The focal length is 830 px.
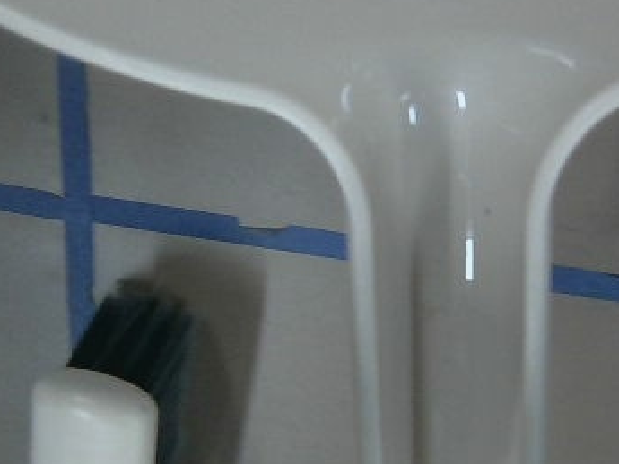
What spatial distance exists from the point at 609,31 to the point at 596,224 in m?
0.126

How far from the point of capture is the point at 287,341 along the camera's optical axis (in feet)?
0.973

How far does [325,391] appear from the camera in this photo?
30.3 cm

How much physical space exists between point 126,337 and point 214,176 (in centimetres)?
6.0

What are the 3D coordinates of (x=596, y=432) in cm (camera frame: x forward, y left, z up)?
(29.0, -10.3, -7.2)

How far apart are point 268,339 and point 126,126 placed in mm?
88

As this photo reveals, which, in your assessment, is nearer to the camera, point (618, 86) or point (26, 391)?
point (618, 86)

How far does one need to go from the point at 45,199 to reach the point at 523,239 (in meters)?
0.191

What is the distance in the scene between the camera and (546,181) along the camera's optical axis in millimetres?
134

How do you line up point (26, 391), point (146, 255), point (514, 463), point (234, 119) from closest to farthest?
point (514, 463) < point (234, 119) < point (146, 255) < point (26, 391)

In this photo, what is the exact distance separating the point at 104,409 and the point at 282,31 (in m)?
0.145

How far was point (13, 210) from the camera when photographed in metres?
0.293

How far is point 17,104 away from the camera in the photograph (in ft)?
0.910

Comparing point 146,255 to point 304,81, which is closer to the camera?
point 304,81

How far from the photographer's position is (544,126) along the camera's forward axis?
0.433ft

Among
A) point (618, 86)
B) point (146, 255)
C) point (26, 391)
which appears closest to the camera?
point (618, 86)

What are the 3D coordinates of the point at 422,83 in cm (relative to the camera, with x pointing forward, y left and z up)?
(15.0, -2.0, 2.7)

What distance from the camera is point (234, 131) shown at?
0.880 feet

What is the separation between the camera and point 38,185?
28.8cm

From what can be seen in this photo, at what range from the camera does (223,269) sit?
11.37 inches

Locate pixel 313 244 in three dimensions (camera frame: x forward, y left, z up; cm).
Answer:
(27.9, -0.1, -0.4)

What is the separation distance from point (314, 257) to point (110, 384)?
77 millimetres

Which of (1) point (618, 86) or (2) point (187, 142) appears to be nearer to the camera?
(1) point (618, 86)
